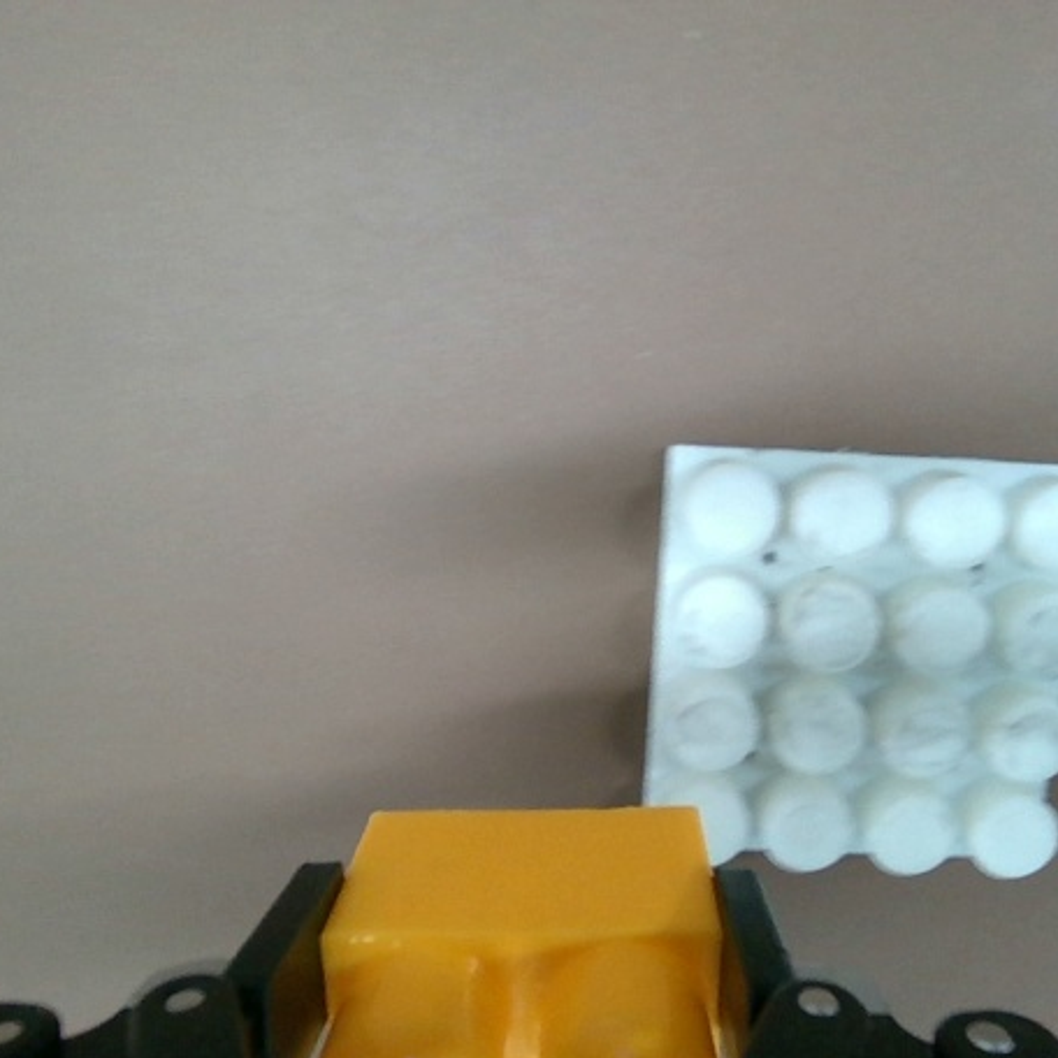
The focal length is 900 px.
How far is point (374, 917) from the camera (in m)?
0.138
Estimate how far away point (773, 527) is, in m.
0.249
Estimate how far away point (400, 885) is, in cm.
14.6
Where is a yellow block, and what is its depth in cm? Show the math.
Location: (518, 952)
Opposite edges: (325, 960), (718, 960)
Apparent span = 718 - 325 = 393 px
True span: about 5.9 cm
Depth = focal length * true span / apparent span = 900 * 5.9 / 393 = 13.5 cm
